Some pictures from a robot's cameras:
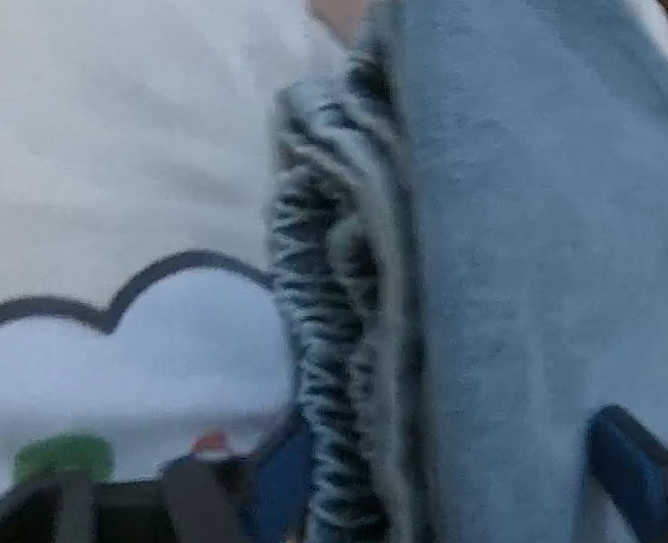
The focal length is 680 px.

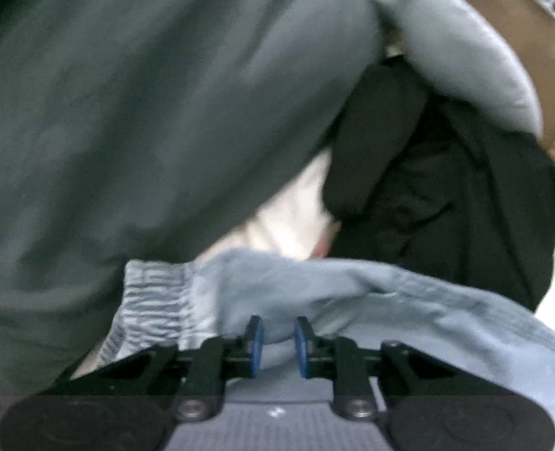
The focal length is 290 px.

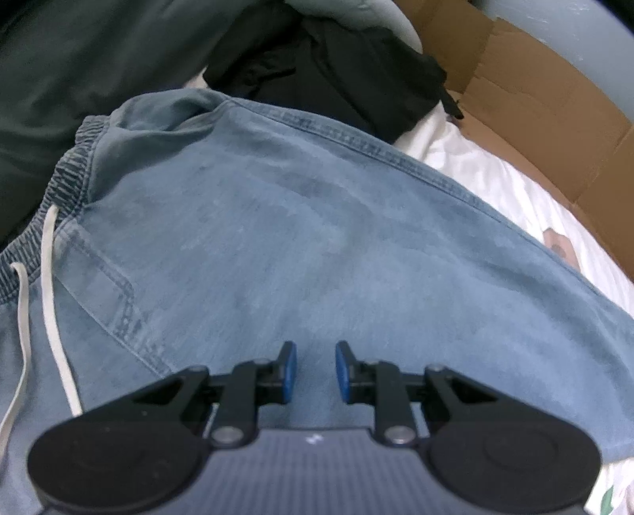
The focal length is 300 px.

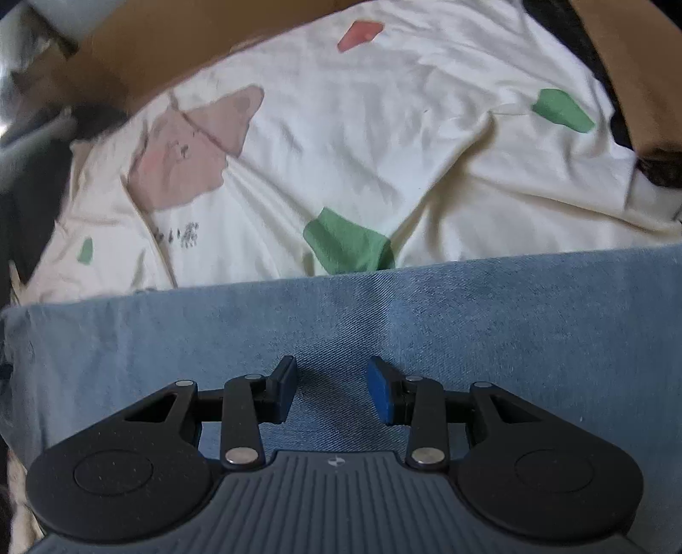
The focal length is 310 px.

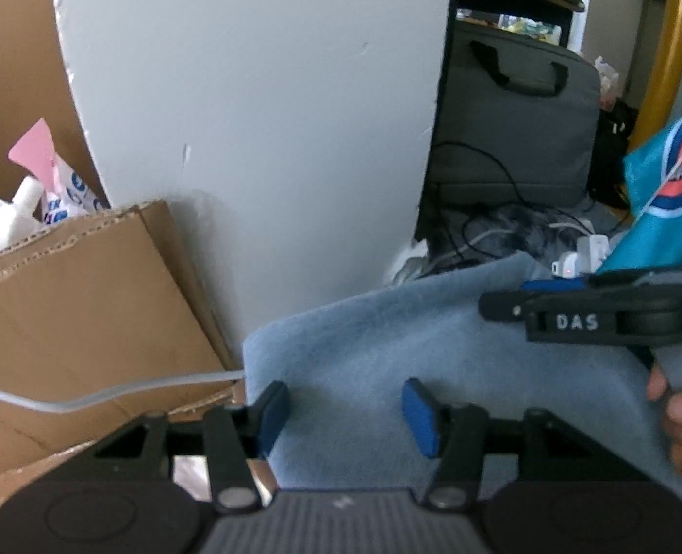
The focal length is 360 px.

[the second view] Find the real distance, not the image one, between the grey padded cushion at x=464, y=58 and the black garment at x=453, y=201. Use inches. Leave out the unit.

4.9

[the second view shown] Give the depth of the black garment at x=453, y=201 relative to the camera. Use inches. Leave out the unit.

7.6

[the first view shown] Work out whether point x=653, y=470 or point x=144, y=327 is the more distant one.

point x=144, y=327

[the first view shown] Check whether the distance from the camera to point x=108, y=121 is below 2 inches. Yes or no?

no

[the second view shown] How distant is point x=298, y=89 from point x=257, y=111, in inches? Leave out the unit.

1.2

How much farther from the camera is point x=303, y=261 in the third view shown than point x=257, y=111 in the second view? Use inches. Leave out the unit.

1.8

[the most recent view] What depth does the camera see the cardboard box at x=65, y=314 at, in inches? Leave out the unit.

6.4

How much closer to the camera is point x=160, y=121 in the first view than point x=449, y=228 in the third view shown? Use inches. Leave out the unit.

4.0

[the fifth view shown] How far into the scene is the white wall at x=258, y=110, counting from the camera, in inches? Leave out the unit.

7.6

